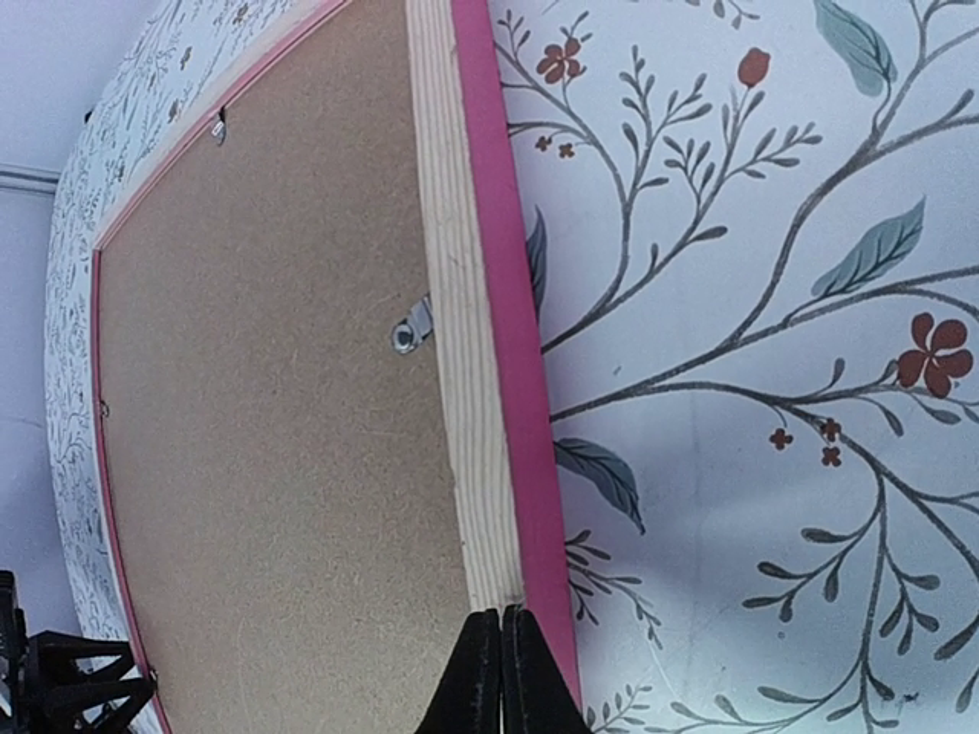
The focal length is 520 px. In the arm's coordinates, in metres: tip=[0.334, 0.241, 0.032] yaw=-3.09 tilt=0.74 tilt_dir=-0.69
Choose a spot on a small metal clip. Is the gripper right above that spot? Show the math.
Small metal clip: pixel (413, 329)
Going straight down, the gripper lands at: (548, 596)
Gap right in the image ~ -0.037 m
Gap up in the image ~ 0.063 m
Image right, in the arm's axes = (cos(yaw), sin(yaw)) = (cos(-3.09), sin(-3.09)) = (-0.999, -0.052)
Image up, in the arm's axes = (-sin(yaw), cos(yaw)) = (0.052, -0.999)
Move = gap right * image right + gap up * image up = -0.037 * (-0.999, -0.052) + 0.063 * (0.052, -0.999) = (0.040, -0.061) m
Target = tip + move = (0.334, 0.241) + (0.040, -0.061) = (0.374, 0.180) m
Distance to move = sqrt(0.040**2 + (-0.061)**2) = 0.073 m
Lined up (within 0.02 m)? 0.073 >= 0.02, so no
